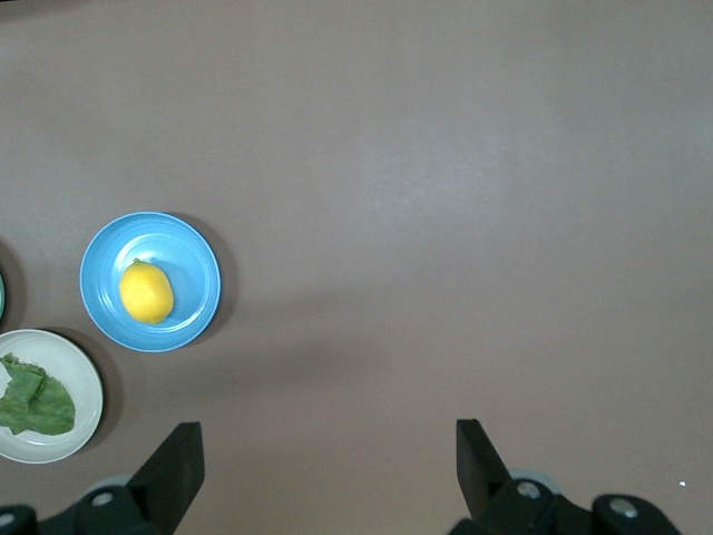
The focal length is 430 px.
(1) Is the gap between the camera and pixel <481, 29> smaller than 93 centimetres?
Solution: yes
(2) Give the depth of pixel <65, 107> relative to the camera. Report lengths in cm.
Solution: Around 60.6 centimetres.
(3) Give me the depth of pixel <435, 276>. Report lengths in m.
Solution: It's roughly 0.620 metres from the lens.
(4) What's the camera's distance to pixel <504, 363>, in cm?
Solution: I'd estimate 62.9 centimetres.
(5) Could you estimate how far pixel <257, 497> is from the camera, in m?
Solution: Its depth is about 0.651 metres.
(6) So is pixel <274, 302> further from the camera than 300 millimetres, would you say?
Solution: yes
